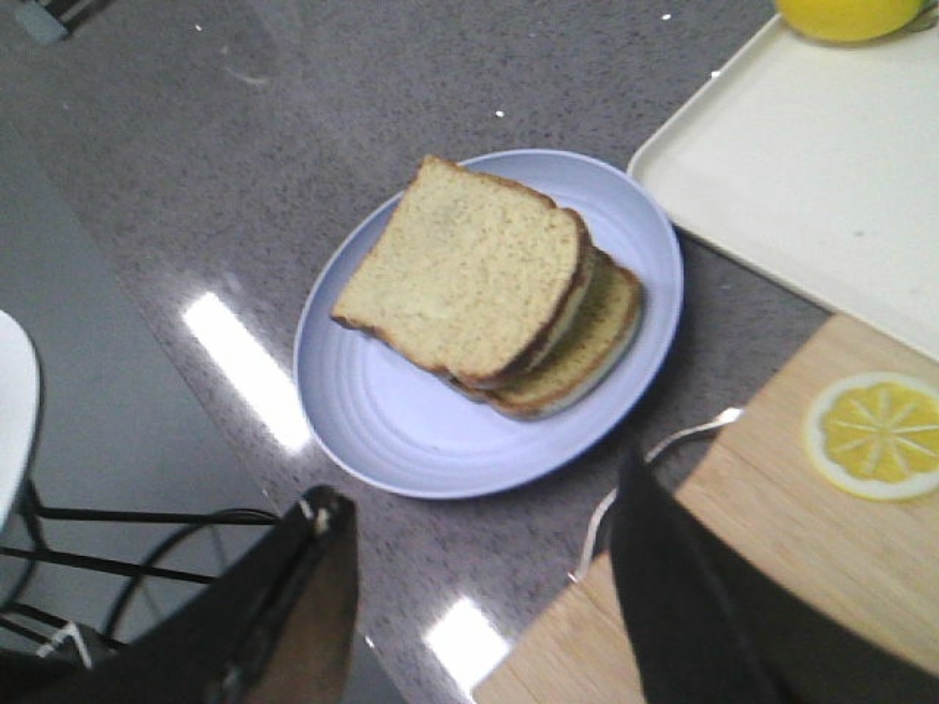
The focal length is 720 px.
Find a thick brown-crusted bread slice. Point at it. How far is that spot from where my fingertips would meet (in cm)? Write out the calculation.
Where the fingertips would meet: at (483, 533), depth ≈ 11.7 cm
Thick brown-crusted bread slice: at (474, 277), depth ≈ 37.1 cm
Ahead = object depth - fingertip depth = 37.1 - 11.7 = 25.4 cm
Right of the fingertips ≈ 0.2 cm
Down from the fingertips ≈ -6.1 cm
Distance = √(ahead² + right² + down²) = √(25.4² + 0.2² + (-6.1)²) = 26.1 cm
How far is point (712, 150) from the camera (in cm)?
42.6
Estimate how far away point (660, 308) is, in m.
0.360
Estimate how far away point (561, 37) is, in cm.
53.3
